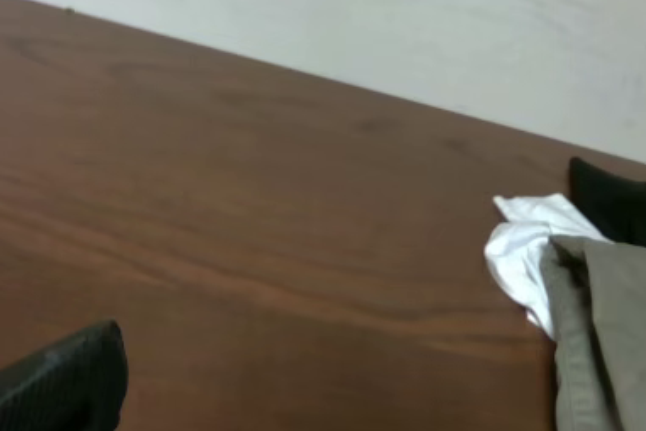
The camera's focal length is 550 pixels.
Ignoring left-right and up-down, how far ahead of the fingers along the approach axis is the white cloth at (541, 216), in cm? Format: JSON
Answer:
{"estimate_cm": 33.4}
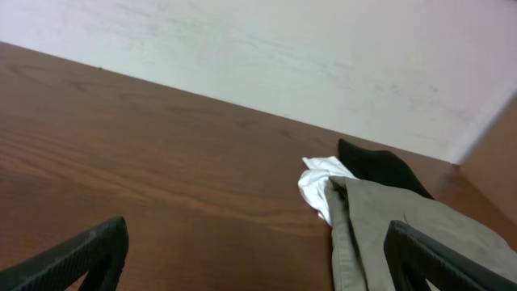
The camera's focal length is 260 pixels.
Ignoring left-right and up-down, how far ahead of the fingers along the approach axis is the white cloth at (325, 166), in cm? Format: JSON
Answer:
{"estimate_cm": 33.7}
